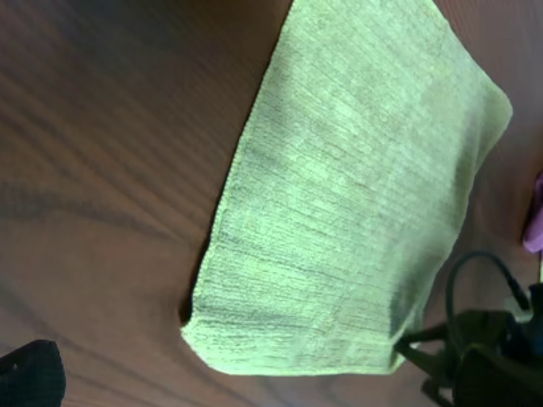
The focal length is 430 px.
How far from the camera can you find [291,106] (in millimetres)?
266

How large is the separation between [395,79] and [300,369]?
23.4 centimetres

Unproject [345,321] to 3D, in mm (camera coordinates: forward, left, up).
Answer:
(359, -61, -99)

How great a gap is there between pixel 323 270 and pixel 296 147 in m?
0.101

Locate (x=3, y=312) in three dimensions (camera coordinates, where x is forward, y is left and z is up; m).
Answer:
(0.184, 0.119, -0.048)

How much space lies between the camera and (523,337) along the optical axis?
1.061 feet

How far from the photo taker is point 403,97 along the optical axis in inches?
13.41

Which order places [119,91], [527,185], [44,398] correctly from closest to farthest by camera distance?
[44,398] < [119,91] < [527,185]

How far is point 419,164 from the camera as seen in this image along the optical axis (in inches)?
15.00

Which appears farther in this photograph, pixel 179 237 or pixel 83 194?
pixel 179 237

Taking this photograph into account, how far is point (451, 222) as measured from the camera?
45.4 centimetres

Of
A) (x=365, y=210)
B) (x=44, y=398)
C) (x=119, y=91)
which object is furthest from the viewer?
(x=365, y=210)

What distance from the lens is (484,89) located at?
427mm

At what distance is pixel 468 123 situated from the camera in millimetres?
423

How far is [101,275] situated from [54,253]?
2.6 cm

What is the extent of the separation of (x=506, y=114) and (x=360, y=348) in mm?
302

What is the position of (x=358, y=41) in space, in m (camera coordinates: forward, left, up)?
(0.293, -0.058, 0.109)

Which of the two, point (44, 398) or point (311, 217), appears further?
point (311, 217)

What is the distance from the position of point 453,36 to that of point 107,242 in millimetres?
328

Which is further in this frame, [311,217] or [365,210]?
[365,210]

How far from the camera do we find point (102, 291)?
0.213 meters

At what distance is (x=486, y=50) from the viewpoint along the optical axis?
1.362ft

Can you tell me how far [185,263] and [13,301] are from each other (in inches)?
3.49
